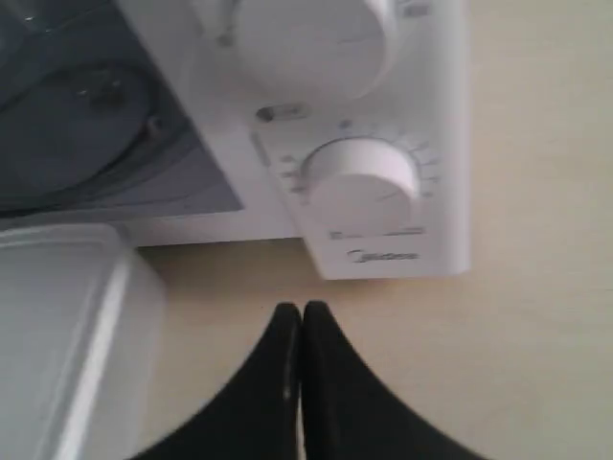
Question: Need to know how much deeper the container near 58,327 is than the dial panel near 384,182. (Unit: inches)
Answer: 3.5 in

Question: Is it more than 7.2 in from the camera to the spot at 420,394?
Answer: yes

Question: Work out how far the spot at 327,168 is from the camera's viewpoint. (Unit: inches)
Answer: 7.1 in

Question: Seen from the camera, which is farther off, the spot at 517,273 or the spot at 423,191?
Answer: the spot at 517,273

